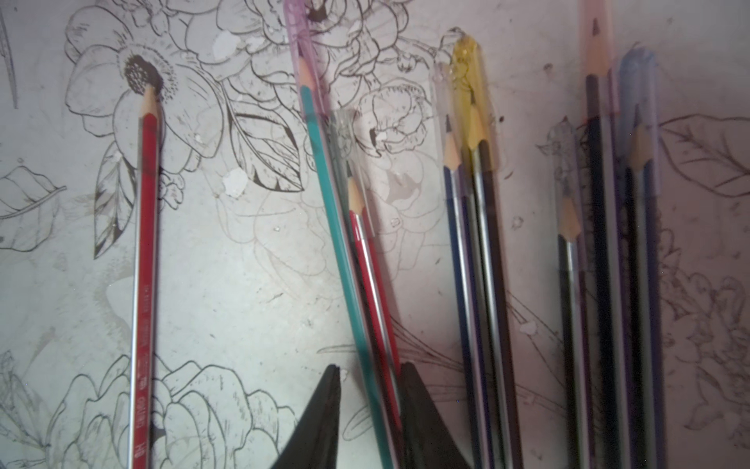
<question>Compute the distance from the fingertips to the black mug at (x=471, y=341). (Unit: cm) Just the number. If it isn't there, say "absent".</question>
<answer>absent</answer>
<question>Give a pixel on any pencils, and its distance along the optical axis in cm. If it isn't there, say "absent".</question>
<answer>(x=466, y=252), 9.6cm</answer>
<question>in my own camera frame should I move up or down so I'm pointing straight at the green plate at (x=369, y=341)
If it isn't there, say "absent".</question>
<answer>absent</answer>
